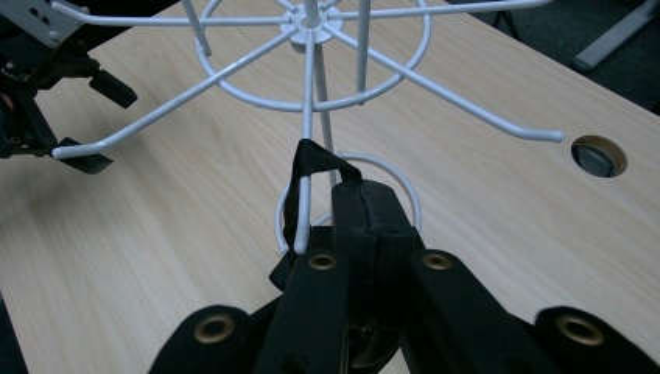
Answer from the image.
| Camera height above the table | 12 inches |
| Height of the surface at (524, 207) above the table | 0 inches |
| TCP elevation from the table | 8 inches |
